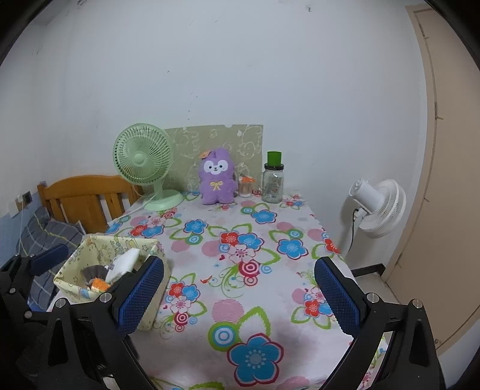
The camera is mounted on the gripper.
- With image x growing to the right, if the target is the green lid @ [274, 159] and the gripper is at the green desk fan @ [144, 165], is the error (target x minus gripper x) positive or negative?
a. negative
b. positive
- b
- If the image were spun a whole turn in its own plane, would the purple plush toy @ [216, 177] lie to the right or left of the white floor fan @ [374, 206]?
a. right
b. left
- b
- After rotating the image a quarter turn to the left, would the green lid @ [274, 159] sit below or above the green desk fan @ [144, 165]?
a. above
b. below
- a
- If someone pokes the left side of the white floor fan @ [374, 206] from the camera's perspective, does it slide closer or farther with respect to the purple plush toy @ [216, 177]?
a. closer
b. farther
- b
